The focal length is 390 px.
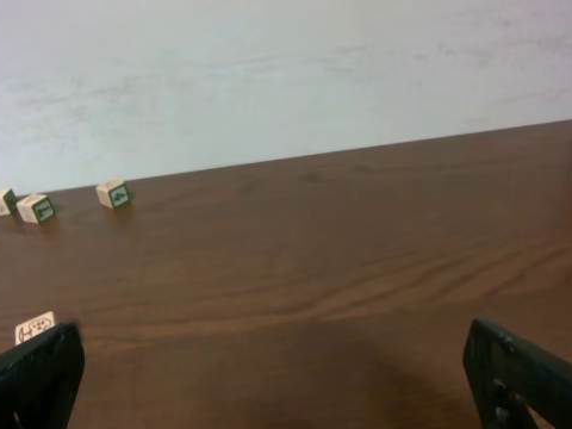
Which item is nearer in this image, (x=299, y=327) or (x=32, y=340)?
(x=32, y=340)

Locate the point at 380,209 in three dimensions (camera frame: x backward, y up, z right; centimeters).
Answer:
(-46.2, 0.6, 11.1)

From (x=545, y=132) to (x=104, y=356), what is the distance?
0.671 m

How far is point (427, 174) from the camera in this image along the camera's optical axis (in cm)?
52.7

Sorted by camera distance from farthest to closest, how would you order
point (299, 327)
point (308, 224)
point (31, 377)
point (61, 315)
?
point (308, 224) > point (61, 315) > point (299, 327) > point (31, 377)

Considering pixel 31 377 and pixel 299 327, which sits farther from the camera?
pixel 299 327

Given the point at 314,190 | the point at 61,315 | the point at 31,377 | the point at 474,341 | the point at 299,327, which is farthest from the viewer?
the point at 314,190

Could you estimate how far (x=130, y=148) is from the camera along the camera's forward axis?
0.568 meters

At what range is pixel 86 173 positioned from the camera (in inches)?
22.86

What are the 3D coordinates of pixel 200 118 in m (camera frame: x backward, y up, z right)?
(-0.558, 0.140, -0.125)

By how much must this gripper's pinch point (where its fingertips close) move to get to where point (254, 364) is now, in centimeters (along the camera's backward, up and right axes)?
(-19.5, -7.8, -1.9)

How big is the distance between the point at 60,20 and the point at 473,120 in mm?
609

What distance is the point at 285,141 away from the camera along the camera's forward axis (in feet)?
1.951

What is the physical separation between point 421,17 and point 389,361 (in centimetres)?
46.1

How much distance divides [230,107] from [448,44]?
1.056 ft

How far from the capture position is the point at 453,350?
11.34 inches

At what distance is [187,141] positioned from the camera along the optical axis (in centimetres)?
57.4

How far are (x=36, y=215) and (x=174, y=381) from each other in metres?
0.356

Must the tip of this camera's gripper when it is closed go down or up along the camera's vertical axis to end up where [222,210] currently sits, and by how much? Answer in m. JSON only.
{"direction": "up", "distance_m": 0.040}

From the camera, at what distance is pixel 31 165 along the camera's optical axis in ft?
1.851

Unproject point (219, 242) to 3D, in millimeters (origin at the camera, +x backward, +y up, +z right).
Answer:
(-431, -31, -74)

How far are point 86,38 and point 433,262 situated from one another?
0.496 m

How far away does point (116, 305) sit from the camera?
355 mm

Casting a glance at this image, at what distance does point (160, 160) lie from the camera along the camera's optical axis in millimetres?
583

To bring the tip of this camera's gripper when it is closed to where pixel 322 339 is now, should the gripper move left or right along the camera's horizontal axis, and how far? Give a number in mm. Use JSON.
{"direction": "right", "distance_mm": 33}

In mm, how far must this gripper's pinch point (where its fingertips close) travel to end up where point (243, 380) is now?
205

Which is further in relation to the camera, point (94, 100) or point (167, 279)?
point (94, 100)
